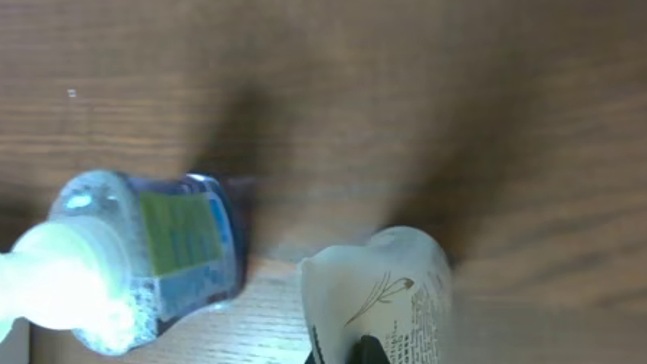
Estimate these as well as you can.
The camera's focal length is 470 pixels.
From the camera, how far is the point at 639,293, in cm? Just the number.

23.6

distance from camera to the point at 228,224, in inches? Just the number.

10.8

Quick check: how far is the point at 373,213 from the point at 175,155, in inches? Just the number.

5.2

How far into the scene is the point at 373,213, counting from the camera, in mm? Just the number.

273

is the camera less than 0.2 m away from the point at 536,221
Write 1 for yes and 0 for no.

0

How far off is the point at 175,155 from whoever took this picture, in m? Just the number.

0.305

